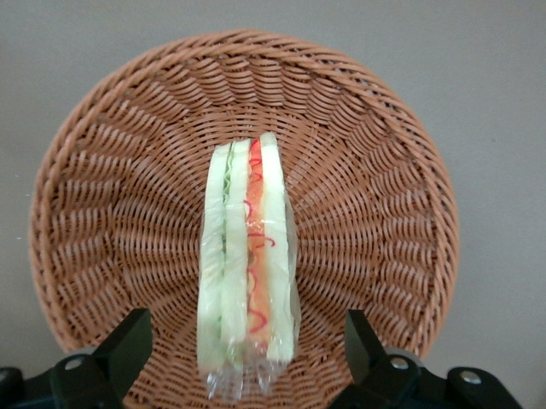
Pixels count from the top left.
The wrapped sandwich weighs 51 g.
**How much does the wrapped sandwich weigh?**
51 g

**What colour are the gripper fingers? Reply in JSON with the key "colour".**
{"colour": "black"}

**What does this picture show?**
A sandwich in clear wrapping sits in a round brown wicker basket, with two black gripper fingers at the bottom of the view.

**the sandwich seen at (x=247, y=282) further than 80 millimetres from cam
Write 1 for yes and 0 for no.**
1

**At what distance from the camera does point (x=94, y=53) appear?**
261 millimetres

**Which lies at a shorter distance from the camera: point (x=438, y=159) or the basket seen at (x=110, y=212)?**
point (x=438, y=159)

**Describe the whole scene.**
A round, woven brown basket rests on a plain grey surface. Inside it is a white-bread sandwich in clear plastic, with a red and orange filling and some green visible. Two black gripper fingers reach in from the bottom corners.

